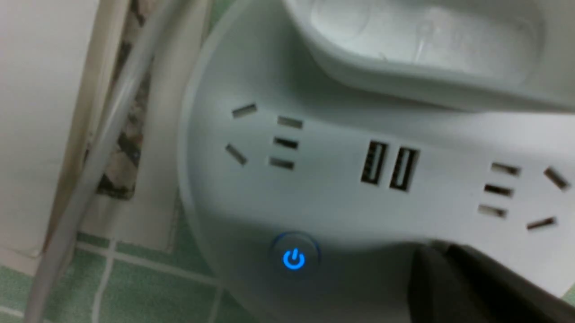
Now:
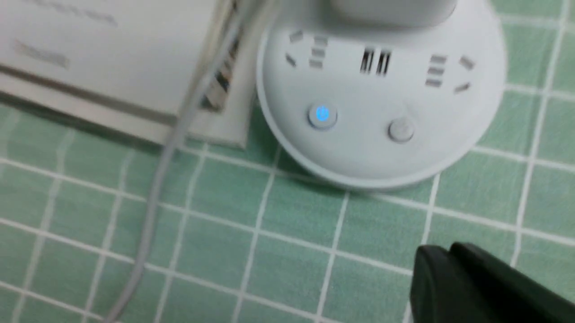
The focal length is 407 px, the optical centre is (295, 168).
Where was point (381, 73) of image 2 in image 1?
[399, 184]
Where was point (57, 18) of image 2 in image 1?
out of view
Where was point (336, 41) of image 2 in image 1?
[319, 126]
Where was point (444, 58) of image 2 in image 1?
[514, 169]
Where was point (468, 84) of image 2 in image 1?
[553, 219]
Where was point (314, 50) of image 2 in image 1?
[279, 140]
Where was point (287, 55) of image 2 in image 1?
[229, 147]
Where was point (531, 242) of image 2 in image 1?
out of view
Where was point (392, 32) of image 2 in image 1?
[425, 114]
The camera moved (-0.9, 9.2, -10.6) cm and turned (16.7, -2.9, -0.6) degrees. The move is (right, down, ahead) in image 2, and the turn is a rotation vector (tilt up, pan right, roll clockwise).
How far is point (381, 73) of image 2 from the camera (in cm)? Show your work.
Match in image 1: (399, 184)
Lens distortion: small
Corrected for the turn = (399, 184) rotated by (-16.7, 2.9, 0.6) degrees = (427, 310)
Disparity in y = 310 - 73 = 237 px
Pixels from centre = 310 - 168 = 142 px
Depth = (focal length · move down - pixels from centre · move ahead) / disparity = (407 · 9.2 - 142 · (-10.6)) / 237 = (3744.4 - (-1505.2)) / 237 = 5249.6 / 237 = 22.2 cm
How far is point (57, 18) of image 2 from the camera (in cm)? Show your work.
Match in image 1: out of view, so can't triangulate
Depth by eye ≈ 24.5 cm
